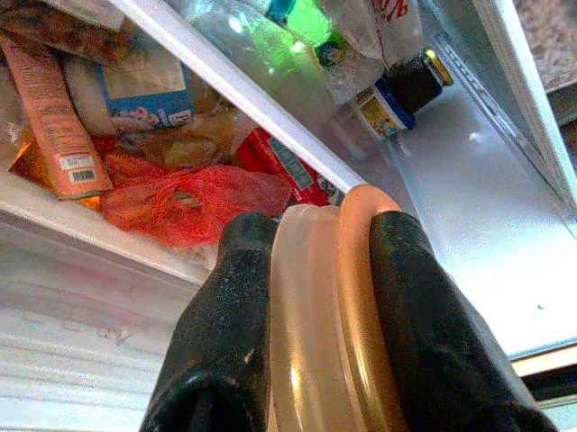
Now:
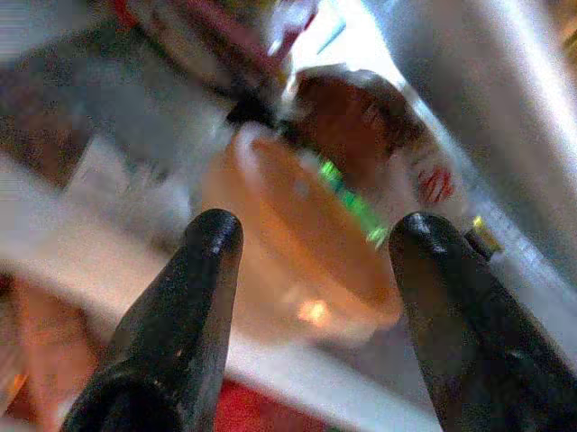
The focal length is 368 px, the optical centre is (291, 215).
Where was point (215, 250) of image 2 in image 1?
on the gripper
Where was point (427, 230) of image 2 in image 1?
on the gripper
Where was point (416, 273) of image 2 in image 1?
on the gripper
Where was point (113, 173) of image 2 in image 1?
out of view
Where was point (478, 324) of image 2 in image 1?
on the gripper
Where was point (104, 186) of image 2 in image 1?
out of view
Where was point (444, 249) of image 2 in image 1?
on the gripper
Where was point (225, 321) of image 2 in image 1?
on the gripper
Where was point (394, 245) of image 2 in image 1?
on the gripper
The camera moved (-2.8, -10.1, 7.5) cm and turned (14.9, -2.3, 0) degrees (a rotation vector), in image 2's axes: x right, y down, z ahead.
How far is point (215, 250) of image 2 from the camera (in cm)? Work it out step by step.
Match in image 1: it moves with the camera, so can't triangulate
Estimated depth ≈ 7.9 cm
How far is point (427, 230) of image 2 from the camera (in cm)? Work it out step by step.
Match in image 1: it moves with the camera, so can't triangulate
Estimated depth ≈ 9.1 cm
